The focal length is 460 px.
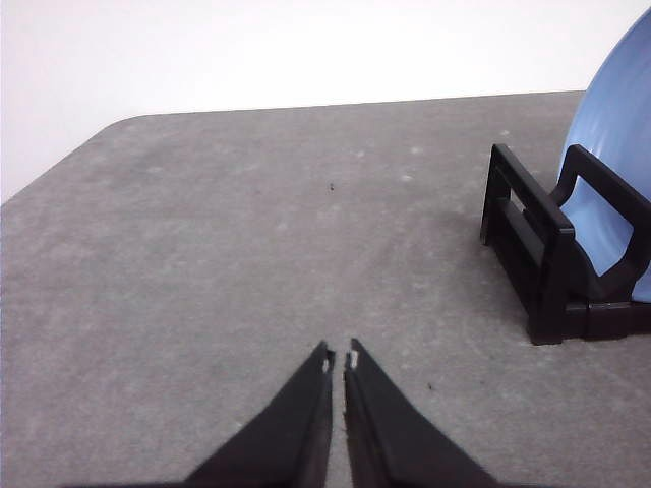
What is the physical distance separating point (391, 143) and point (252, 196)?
0.627 ft

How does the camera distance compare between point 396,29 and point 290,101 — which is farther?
point 290,101

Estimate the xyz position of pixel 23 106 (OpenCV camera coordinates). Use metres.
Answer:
(-0.489, -0.213, 0.720)

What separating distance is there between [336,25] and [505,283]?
1.586ft

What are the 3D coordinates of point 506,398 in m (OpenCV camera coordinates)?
(0.088, 0.082, 0.244)

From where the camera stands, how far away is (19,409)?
261mm

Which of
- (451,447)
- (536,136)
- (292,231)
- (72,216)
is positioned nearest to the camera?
(451,447)

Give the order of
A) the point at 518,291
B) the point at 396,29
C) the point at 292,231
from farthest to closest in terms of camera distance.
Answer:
1. the point at 396,29
2. the point at 292,231
3. the point at 518,291

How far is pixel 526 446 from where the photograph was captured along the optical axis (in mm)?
221

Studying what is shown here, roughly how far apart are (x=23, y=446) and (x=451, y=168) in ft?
1.376

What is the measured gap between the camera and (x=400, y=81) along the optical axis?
2.258ft

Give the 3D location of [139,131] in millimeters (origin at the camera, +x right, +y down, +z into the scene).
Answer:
(-286, -161, 670)

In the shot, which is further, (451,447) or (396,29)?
(396,29)

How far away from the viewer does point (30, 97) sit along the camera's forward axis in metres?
0.713

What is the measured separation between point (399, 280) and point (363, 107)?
419mm

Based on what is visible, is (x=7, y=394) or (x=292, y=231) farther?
(x=292, y=231)

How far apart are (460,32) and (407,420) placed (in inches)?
26.45

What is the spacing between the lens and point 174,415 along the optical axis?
25.0cm

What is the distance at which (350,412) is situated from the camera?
10.0cm

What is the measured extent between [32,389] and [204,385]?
104mm

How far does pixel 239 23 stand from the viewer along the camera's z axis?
655mm

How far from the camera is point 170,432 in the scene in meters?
0.242

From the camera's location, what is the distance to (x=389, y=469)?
7.0 centimetres
